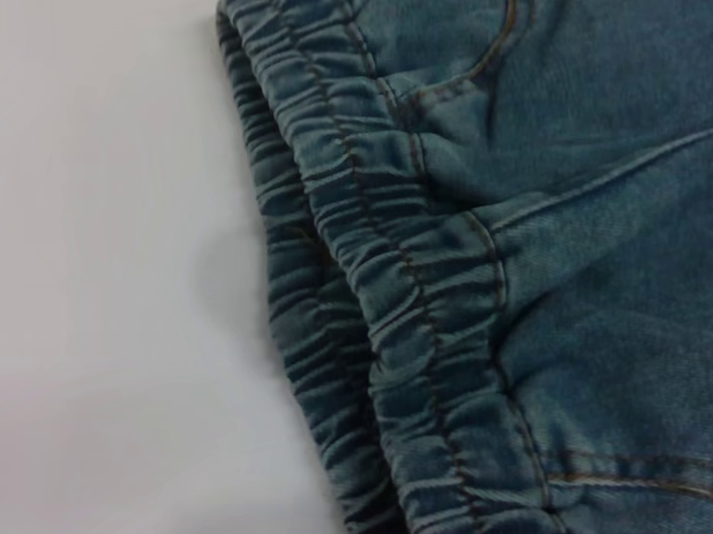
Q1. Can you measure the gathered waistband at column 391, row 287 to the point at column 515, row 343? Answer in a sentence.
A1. Measured in 3D, the distance from the gathered waistband at column 391, row 287 to the point at column 515, row 343 is 48 millimeters.

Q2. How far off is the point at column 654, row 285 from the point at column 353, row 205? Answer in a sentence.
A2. Between the point at column 353, row 205 and the point at column 654, row 285, the distance is 112 millimeters.

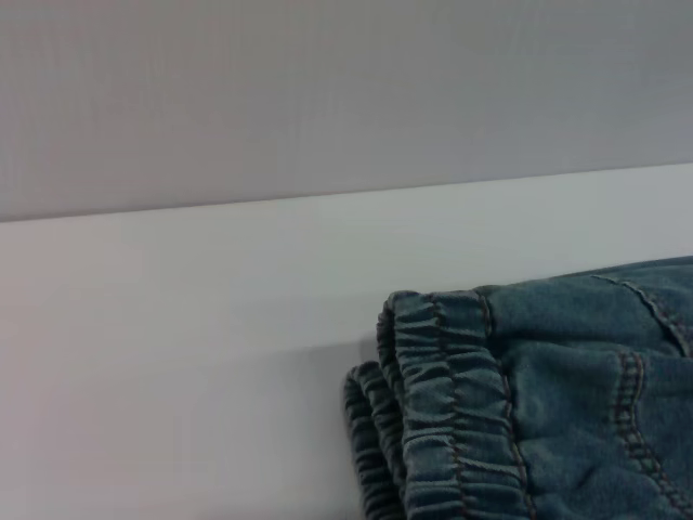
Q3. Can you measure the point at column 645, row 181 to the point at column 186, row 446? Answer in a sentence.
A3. Measured in 3D, the distance from the point at column 645, row 181 to the point at column 186, row 446 is 323 millimeters.

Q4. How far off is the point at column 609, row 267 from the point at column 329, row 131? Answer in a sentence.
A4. Between the point at column 329, row 131 and the point at column 609, row 267, the distance is 167 millimeters.

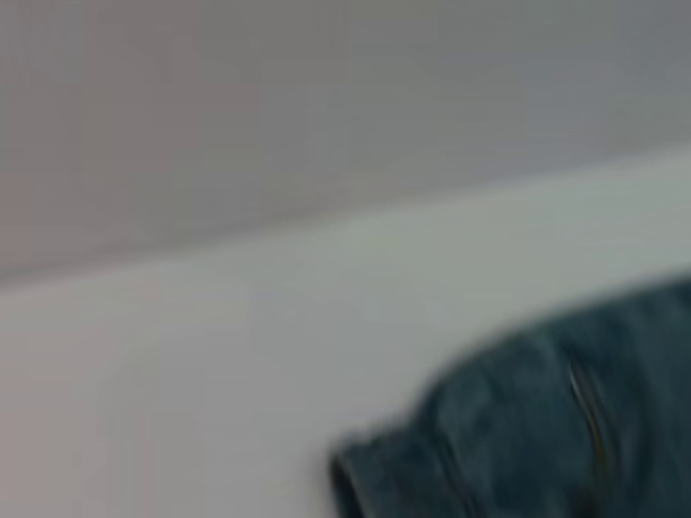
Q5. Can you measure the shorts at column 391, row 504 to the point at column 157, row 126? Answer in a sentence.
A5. Measured in 3D, the distance from the shorts at column 391, row 504 to the point at column 157, row 126 is 204 millimeters.

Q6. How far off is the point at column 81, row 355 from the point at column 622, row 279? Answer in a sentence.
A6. Between the point at column 622, row 279 and the point at column 81, row 355, the distance is 299 millimeters.

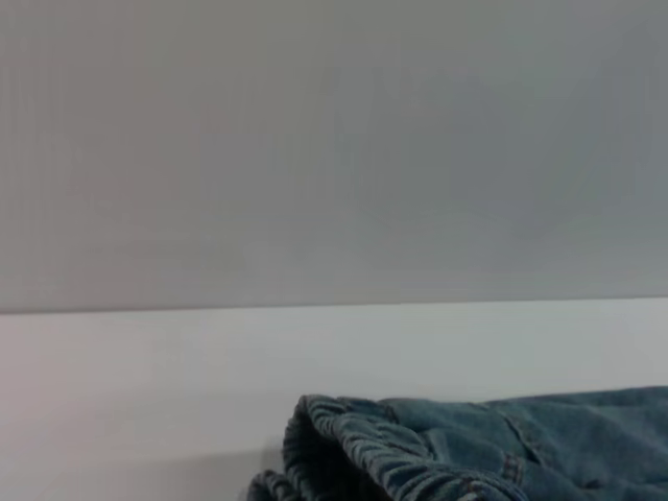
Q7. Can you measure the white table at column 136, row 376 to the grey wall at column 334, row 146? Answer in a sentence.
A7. Measured in 3D, the distance from the white table at column 136, row 376 to the grey wall at column 334, row 146 is 168 millimeters.

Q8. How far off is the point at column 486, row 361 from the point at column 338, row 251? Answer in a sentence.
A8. Between the point at column 338, row 251 and the point at column 486, row 361, the distance is 121 millimeters.

